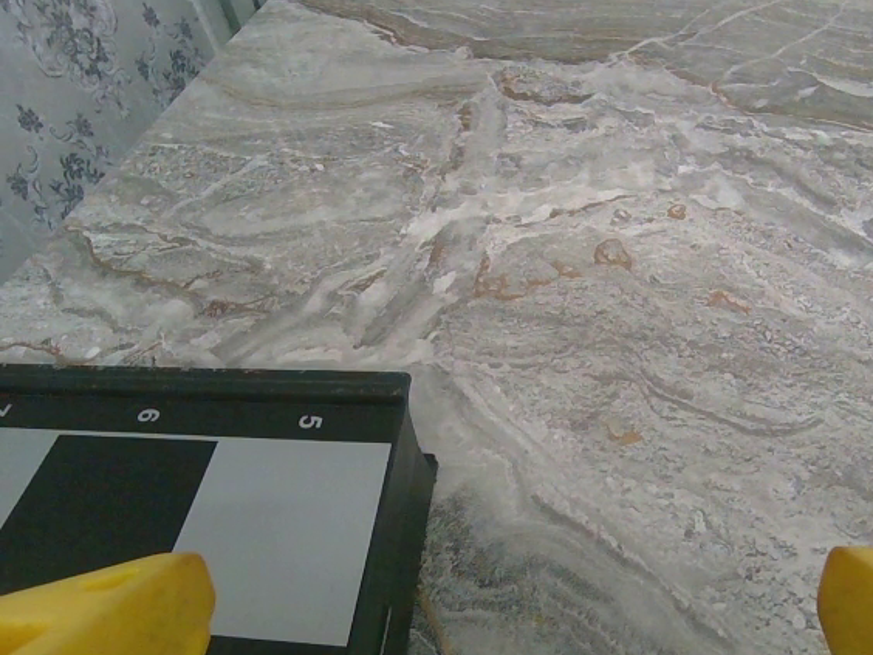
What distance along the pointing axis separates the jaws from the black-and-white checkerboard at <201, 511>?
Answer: Close to 0.029 m.
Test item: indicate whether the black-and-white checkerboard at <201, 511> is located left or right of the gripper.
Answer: It's left for the black-and-white checkerboard at <201, 511>.
